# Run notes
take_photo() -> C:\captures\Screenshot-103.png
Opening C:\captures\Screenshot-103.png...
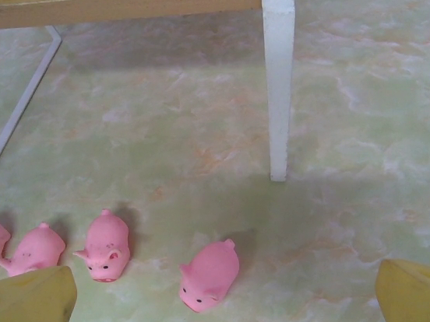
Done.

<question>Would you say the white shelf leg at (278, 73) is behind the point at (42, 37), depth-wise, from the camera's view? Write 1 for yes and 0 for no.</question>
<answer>0</answer>
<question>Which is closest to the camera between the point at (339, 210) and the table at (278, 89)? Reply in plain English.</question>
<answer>Closer: the table at (278, 89)</answer>
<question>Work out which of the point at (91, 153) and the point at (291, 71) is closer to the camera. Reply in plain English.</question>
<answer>The point at (291, 71) is closer to the camera.</answer>
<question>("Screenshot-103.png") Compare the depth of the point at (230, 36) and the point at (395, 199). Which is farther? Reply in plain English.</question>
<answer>I'd go with the point at (230, 36).</answer>
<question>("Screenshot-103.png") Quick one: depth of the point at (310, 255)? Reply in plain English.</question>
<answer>Looks like 8.3 inches.</answer>
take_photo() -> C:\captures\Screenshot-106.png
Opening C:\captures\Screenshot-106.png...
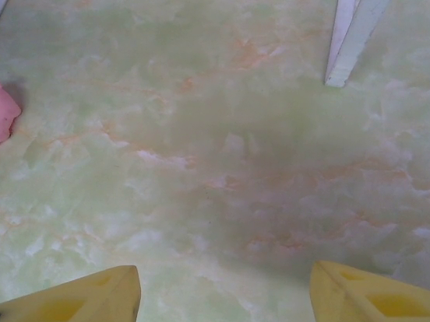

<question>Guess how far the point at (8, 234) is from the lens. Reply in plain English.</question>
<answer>Estimated at 7.9 inches.</answer>
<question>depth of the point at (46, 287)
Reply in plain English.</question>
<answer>It's 7.4 inches away.</answer>
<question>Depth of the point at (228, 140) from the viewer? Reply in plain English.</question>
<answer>About 8.0 inches.</answer>
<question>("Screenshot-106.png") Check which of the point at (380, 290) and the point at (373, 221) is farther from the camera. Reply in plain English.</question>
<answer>The point at (373, 221) sits farther back.</answer>
